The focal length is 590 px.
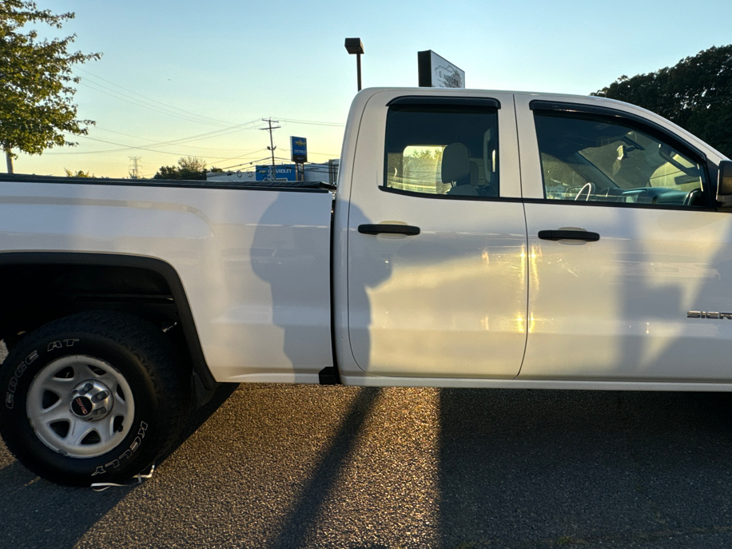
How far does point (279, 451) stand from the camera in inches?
136

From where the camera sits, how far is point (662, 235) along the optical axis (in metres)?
2.74

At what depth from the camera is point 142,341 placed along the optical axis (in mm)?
3082

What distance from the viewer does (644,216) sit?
2.77m

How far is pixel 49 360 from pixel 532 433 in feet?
8.68

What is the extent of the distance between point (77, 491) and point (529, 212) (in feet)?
8.59

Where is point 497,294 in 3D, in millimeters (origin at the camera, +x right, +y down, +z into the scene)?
(659, 95, 2850)

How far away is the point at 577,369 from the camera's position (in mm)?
2892

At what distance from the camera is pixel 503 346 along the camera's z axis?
2899 millimetres

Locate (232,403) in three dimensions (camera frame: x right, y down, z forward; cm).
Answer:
(-90, 89, 428)

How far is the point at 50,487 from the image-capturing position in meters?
3.18

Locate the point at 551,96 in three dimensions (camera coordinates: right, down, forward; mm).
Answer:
(997, -952, 2998)

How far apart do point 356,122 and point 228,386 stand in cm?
204

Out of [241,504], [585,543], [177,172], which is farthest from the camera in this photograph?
[177,172]

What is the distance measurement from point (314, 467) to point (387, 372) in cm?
67

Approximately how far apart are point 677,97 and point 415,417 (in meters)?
75.2

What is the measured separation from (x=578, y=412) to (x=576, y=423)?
204mm

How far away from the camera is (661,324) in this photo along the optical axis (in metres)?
2.79

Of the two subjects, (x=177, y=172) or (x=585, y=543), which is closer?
(x=585, y=543)

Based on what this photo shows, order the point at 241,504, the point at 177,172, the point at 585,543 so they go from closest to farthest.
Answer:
1. the point at 585,543
2. the point at 241,504
3. the point at 177,172

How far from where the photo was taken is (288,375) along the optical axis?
311 cm

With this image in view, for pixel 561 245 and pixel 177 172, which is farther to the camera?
pixel 177 172

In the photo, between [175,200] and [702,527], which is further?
[175,200]
